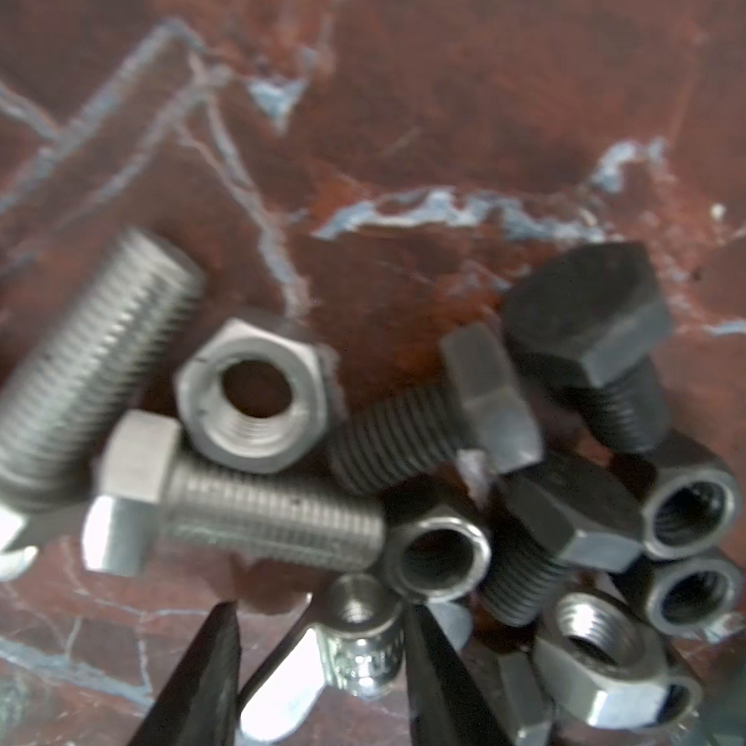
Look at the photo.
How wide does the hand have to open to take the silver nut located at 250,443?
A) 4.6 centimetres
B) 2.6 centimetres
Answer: B) 2.6 centimetres
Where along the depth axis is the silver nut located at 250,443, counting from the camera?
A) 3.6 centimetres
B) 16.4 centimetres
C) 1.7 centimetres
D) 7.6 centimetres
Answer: D) 7.6 centimetres
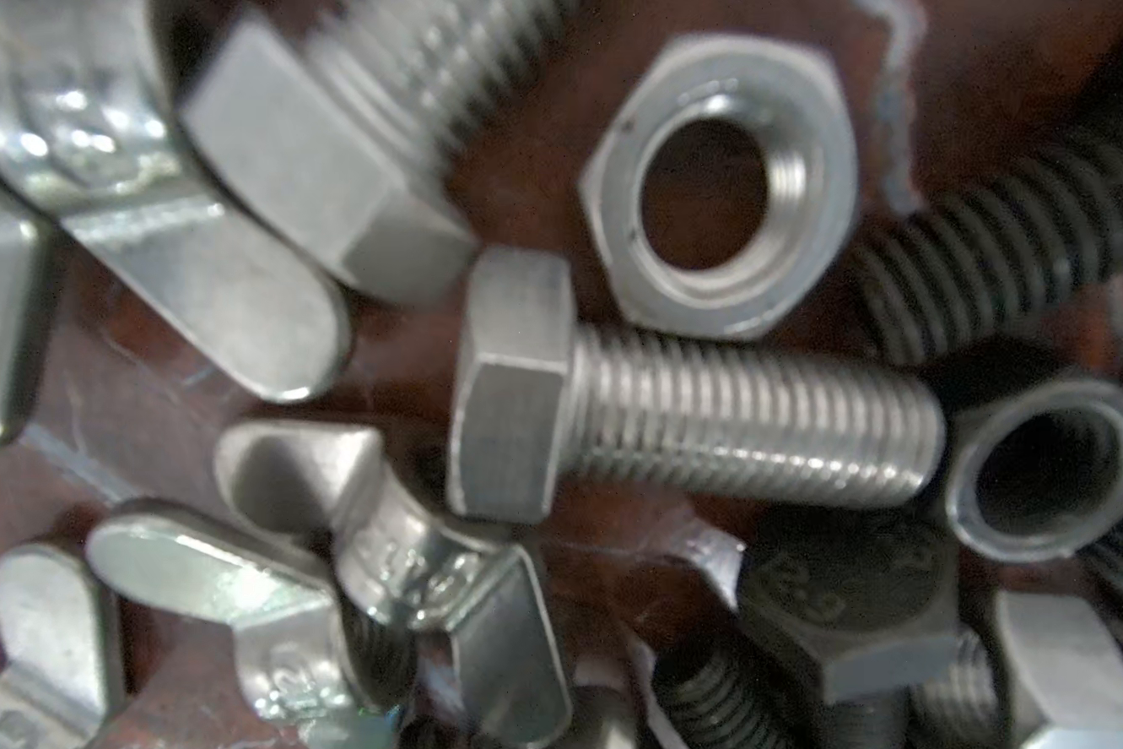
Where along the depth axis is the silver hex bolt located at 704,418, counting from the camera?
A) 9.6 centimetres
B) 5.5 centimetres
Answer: B) 5.5 centimetres
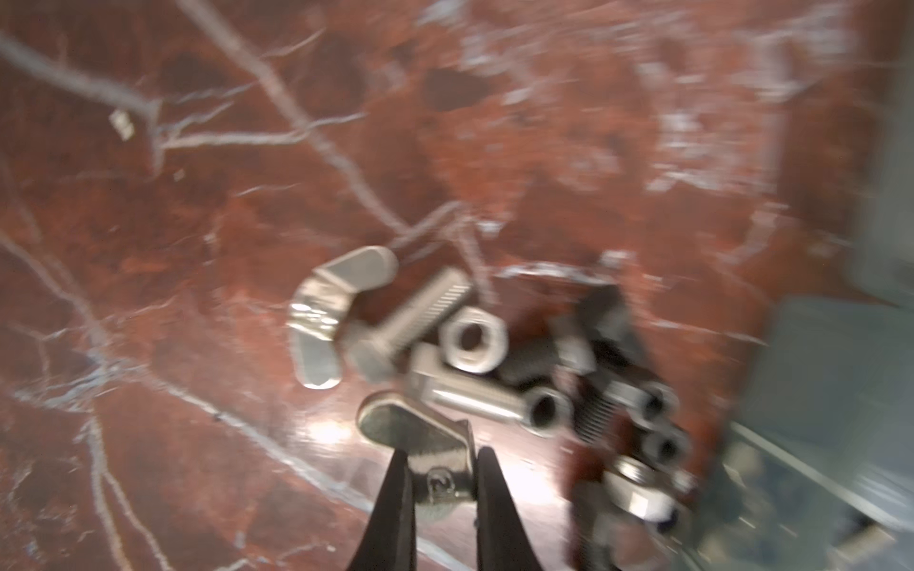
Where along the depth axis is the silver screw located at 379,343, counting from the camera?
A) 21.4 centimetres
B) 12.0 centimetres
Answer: B) 12.0 centimetres
